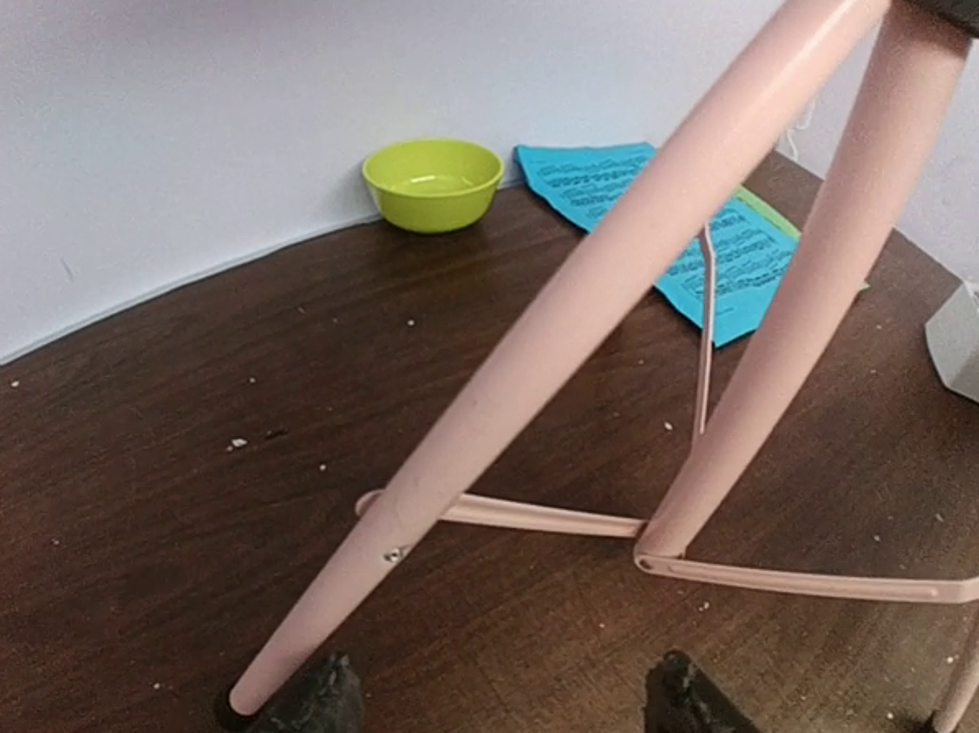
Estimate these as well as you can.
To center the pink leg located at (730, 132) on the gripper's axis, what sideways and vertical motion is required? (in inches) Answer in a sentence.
Go 1.3 inches right and 3.7 inches up.

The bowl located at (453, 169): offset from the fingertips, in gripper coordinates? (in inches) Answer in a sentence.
The gripper should go 1.8 inches left, 3.1 inches up and 17.2 inches forward.

